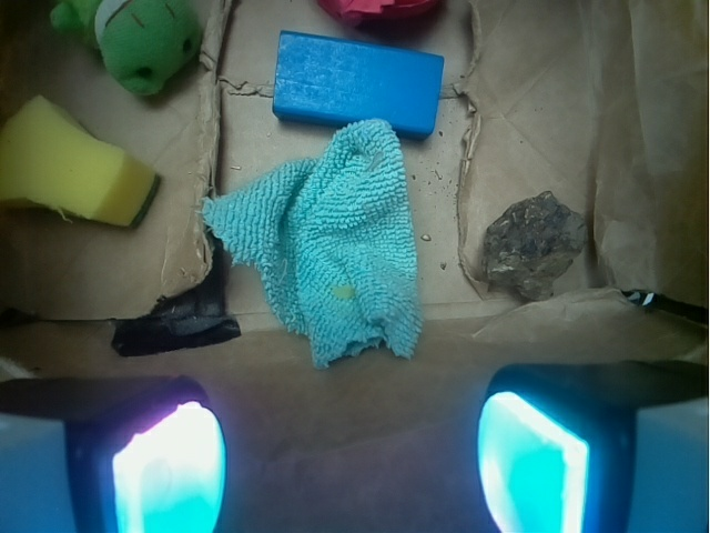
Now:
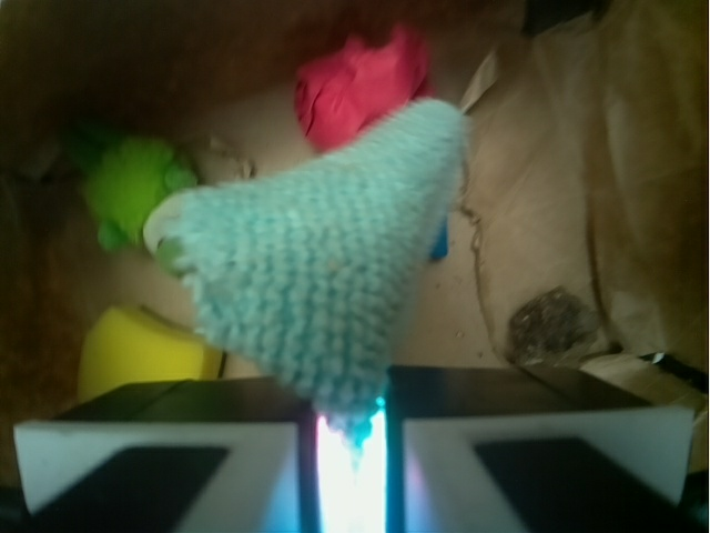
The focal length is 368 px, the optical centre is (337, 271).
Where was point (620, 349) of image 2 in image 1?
[603, 282]
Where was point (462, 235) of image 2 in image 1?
[453, 127]
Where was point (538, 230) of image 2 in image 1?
[538, 141]
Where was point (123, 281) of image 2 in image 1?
[64, 95]
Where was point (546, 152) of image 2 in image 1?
[563, 60]
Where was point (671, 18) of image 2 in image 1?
out of view
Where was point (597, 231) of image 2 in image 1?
[601, 155]
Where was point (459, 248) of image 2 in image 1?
[448, 139]
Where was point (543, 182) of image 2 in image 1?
[553, 91]
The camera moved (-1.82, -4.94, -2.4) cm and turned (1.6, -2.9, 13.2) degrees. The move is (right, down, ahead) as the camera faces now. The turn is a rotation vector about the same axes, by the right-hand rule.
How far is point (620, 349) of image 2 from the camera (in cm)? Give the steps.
Same point in image 1: (603, 282)
Lens distortion: too large to triangulate
Estimated depth ≈ 15.6 cm
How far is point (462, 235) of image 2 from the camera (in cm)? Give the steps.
Same point in image 1: (453, 127)
Lens distortion: small
With the camera's turn undone = (453, 127) rotated by (-1.6, 2.9, -13.2) degrees = (437, 112)
Shift in y = 112 - 235 = -123 px
Pixels from centre = 112 - 271 = -159 px
Depth = (focal length × move down - pixels from centre × move ahead) / shift = (368 × (-4.94) - (-159) × (-2.4)) / (-123) = (-1817.92 - 381.6) / (-123) = -2199.52 / (-123) = 17.9 cm
